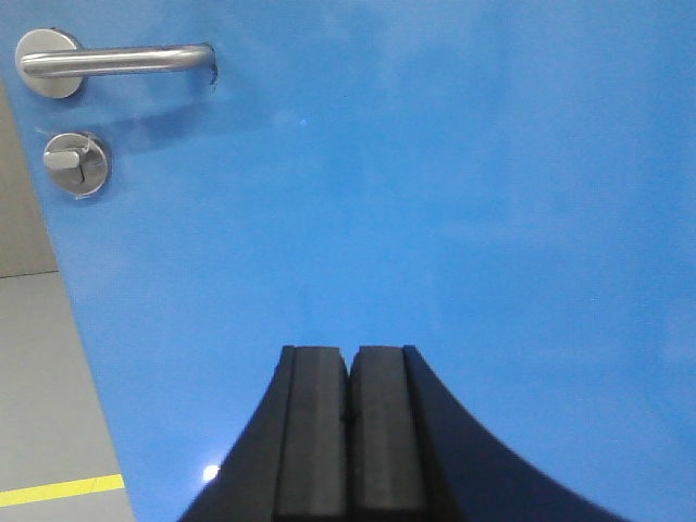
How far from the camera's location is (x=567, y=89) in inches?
17.81

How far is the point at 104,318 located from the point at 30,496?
1.319 metres

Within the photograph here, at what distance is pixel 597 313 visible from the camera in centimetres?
53.7

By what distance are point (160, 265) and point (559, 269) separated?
376 millimetres

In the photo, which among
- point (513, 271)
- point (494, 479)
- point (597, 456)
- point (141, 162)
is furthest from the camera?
point (597, 456)

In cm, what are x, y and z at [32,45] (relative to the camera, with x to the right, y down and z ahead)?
(-24.0, -15.3, 41.3)

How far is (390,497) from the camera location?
0.252ft

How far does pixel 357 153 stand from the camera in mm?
465

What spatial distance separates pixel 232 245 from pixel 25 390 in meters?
1.963

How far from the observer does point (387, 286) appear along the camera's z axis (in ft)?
1.693

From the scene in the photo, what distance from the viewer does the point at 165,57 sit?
0.379m

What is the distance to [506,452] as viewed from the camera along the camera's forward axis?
0.274 ft

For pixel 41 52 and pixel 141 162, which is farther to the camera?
pixel 141 162

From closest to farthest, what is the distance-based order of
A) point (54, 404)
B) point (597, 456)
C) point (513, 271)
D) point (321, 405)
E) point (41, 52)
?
point (321, 405)
point (41, 52)
point (513, 271)
point (597, 456)
point (54, 404)

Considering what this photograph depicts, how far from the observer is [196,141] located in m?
0.455

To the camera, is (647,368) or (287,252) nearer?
(287,252)

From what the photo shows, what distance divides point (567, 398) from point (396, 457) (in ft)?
1.830

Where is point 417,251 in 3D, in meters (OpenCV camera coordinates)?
(0.066, 0.007, 0.503)

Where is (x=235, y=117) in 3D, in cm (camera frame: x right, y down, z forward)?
(-9.3, -10.6, 44.9)

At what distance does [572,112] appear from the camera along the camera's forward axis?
460mm

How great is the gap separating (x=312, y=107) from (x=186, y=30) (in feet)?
0.370

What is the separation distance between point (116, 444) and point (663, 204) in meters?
0.590
